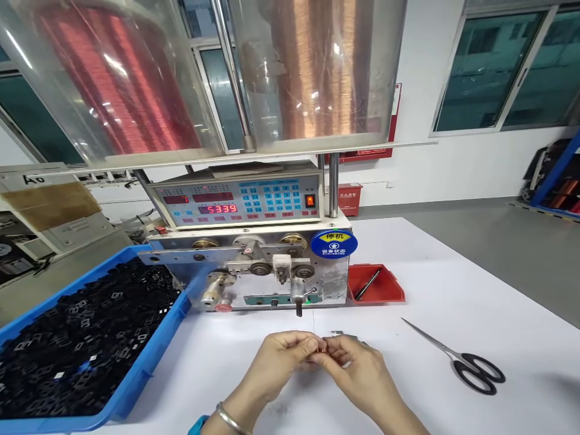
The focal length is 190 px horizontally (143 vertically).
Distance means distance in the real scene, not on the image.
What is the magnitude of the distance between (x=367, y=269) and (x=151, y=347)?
521 millimetres

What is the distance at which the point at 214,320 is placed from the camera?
1.511 feet

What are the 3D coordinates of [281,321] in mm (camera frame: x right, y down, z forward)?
(-21, 333, 452)

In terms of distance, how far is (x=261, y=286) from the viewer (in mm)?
412

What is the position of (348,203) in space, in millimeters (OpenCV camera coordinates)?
(736, -238, 2383)

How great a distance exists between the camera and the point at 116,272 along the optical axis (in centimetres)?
63.2

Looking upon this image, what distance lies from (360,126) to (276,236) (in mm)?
273

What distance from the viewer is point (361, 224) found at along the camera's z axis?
0.872m

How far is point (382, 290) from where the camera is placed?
0.491 m

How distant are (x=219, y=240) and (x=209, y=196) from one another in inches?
5.94

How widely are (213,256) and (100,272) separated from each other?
0.635 m

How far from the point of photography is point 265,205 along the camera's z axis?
0.312m

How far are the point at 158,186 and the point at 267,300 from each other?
14.78 inches

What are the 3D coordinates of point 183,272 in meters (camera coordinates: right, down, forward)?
(-0.316, 0.218, 0.558)

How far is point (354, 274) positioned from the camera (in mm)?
523

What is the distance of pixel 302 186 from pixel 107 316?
0.628 metres

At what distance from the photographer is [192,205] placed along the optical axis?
0.319 metres

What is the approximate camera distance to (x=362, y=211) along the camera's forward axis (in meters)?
2.526
